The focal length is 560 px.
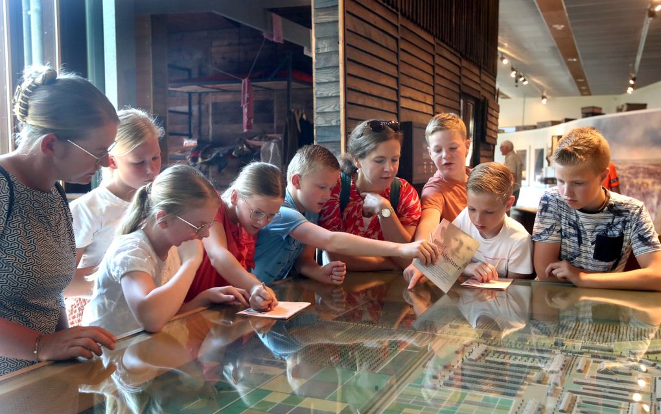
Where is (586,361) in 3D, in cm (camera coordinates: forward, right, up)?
(125, 57, -34)

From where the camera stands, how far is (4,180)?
1389 millimetres

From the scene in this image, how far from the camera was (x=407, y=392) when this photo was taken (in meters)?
1.06

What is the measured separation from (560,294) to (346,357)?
105cm

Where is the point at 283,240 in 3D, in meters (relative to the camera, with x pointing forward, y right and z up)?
(2.30, -0.19, -0.14)

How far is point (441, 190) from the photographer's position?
9.23 ft

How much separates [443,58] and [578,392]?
22.0 feet

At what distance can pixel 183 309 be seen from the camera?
1.79 meters

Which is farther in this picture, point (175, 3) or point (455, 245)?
point (175, 3)

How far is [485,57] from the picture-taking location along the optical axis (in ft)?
31.9

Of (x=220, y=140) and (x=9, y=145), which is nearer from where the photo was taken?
(x=9, y=145)

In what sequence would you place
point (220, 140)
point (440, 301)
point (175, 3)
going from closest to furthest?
point (440, 301), point (175, 3), point (220, 140)

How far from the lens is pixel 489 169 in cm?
231

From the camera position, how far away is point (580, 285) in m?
2.12

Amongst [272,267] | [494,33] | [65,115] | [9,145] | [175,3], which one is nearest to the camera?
[65,115]

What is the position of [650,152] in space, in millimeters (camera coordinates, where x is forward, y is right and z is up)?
(7289, 4138, 709)

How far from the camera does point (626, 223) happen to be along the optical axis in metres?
2.17

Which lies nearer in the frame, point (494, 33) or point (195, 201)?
point (195, 201)

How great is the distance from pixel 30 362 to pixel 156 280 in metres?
0.50

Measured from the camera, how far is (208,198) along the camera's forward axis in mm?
1763

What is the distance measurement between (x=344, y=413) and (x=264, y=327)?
24.5 inches

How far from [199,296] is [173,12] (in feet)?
12.5

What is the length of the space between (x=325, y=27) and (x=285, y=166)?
2.49 metres
